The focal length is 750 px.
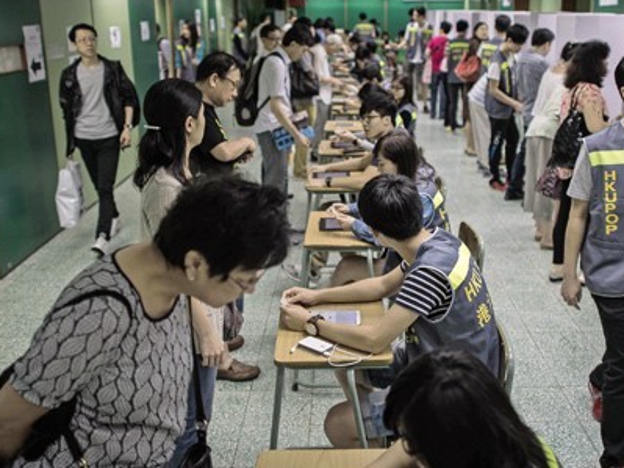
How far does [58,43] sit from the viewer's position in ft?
21.5

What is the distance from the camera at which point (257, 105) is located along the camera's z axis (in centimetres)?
581

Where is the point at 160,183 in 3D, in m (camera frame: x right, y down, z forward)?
(-0.51, -0.17, 2.57)

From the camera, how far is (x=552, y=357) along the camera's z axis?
4029 mm

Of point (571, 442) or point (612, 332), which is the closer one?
point (612, 332)

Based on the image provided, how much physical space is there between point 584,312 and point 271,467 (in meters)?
3.30

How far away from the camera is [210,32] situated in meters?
17.1

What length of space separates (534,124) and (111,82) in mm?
3245

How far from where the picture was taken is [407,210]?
2307 millimetres

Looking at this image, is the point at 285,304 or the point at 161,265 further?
the point at 285,304

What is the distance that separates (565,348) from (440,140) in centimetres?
680

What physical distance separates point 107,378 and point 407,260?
122cm

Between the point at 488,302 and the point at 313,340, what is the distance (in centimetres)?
60

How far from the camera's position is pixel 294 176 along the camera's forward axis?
8.49 metres

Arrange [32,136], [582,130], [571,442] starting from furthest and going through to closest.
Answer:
[32,136] → [582,130] → [571,442]

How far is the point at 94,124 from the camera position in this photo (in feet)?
19.0

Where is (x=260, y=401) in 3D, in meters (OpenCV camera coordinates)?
(-0.25, 0.82, 3.69)

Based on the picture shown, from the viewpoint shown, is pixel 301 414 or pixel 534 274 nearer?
pixel 301 414

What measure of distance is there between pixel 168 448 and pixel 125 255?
0.44m

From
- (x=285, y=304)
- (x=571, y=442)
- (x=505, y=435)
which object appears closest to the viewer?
(x=505, y=435)

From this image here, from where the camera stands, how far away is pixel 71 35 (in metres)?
5.72

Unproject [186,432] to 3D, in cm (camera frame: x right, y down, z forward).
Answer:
(-36, 58, 222)

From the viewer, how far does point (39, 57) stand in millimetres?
6178
